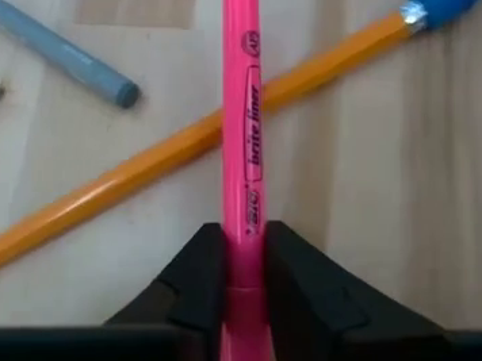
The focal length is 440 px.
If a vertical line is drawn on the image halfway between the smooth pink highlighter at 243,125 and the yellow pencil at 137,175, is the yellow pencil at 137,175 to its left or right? left
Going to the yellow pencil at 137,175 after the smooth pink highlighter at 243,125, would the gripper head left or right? left
